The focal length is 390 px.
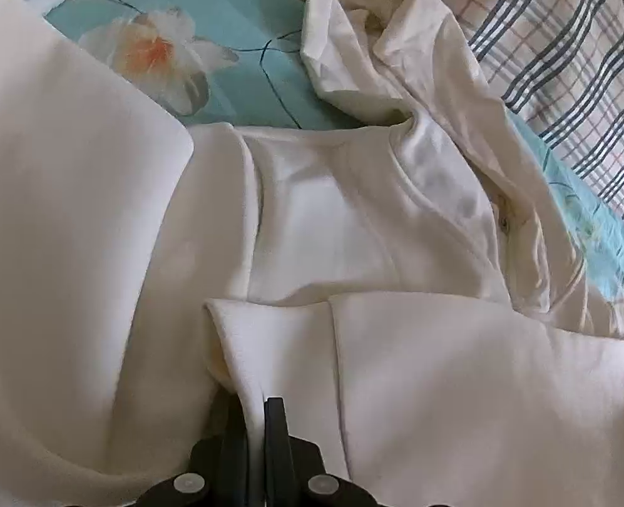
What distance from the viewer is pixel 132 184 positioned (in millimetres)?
127

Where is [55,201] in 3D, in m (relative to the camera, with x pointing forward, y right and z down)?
(0.114, -0.089, -0.021)

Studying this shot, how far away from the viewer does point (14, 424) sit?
8.3 cm

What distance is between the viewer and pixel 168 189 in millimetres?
140

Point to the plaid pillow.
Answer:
(544, 14)

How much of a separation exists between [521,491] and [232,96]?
0.280 m

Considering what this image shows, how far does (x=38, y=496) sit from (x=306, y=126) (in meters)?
0.230

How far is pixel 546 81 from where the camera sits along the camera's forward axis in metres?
0.357

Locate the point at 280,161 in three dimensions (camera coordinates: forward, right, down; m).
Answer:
(0.187, -0.014, -0.046)

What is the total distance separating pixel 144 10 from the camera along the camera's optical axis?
22.7 cm

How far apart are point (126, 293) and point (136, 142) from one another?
6.0 centimetres

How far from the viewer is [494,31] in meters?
0.328

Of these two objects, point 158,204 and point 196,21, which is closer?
point 158,204

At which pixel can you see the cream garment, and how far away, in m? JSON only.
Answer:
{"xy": [25, 240], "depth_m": 0.108}

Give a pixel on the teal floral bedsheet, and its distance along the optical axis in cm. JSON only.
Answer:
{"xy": [200, 8], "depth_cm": 25.5}

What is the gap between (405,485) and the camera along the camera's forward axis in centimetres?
13.5

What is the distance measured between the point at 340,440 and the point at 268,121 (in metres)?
0.176

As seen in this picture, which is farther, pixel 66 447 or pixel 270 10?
pixel 270 10

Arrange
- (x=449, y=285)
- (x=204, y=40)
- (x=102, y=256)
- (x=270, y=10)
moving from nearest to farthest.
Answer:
(x=102, y=256), (x=449, y=285), (x=204, y=40), (x=270, y=10)

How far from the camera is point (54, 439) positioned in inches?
3.46
